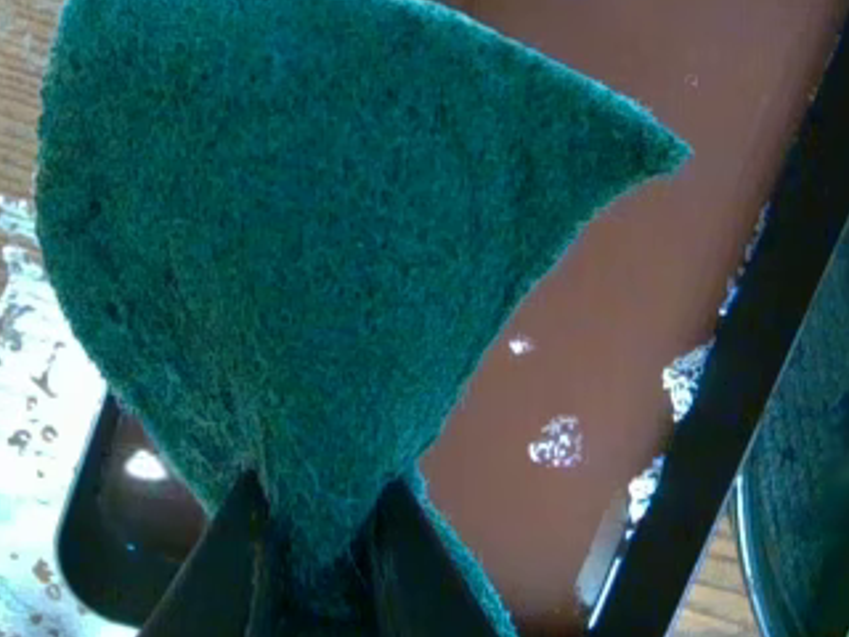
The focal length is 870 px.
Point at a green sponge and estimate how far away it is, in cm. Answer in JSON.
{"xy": [327, 171], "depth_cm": 8.7}
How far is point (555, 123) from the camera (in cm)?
9.0
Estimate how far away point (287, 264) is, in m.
0.088
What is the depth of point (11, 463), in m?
0.285
